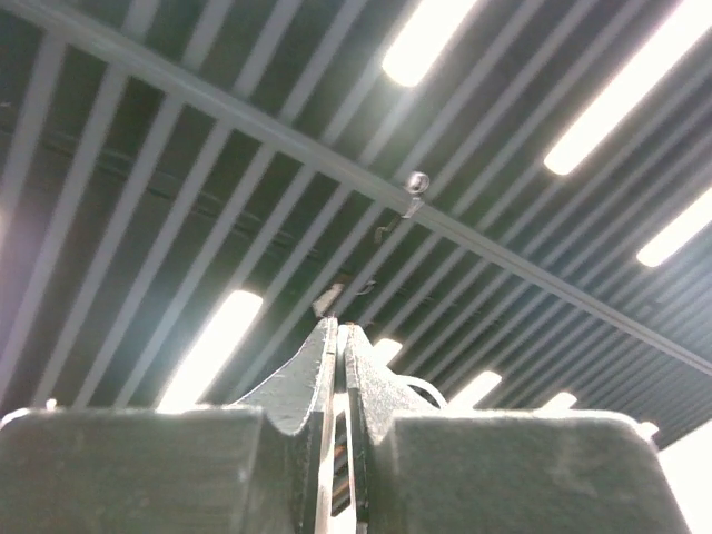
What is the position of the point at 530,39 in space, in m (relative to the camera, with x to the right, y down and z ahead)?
(0.568, -0.719, 1.341)

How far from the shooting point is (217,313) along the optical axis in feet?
5.109

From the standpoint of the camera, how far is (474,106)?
56.06 inches

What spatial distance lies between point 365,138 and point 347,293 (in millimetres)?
597

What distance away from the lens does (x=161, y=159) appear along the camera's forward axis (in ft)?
4.179

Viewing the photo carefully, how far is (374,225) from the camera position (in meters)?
1.622

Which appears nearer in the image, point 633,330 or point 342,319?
point 342,319

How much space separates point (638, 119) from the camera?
1.603 metres

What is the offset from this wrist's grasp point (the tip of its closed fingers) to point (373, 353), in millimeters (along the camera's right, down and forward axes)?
(8, 2, -45)

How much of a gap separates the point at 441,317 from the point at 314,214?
32.77 inches

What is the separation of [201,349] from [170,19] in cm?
107.6

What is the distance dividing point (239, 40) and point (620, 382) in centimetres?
266.9

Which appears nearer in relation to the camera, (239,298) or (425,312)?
(239,298)

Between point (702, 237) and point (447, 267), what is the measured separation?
1.302 m

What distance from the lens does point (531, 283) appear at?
1937 mm

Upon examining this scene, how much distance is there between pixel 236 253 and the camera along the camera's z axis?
148.5cm

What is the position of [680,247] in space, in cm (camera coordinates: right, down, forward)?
(154.7, -11.0, 200.2)

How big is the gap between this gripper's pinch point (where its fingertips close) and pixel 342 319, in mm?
1707

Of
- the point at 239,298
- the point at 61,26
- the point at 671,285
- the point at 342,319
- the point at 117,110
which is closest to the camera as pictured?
the point at 61,26

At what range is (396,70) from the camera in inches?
49.95

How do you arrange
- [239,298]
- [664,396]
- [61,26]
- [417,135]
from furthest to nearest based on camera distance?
[664,396]
[239,298]
[417,135]
[61,26]

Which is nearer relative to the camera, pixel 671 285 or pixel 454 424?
pixel 454 424

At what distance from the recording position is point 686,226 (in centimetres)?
192.9

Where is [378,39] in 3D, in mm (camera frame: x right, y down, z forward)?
(90, -658, 1232)

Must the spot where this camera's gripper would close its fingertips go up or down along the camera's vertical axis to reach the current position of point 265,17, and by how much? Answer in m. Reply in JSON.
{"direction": "up", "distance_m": 0.680}

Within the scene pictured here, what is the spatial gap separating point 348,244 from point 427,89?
56.8cm

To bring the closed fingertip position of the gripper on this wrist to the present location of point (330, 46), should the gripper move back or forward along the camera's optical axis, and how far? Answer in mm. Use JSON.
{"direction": "forward", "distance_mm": 1030}
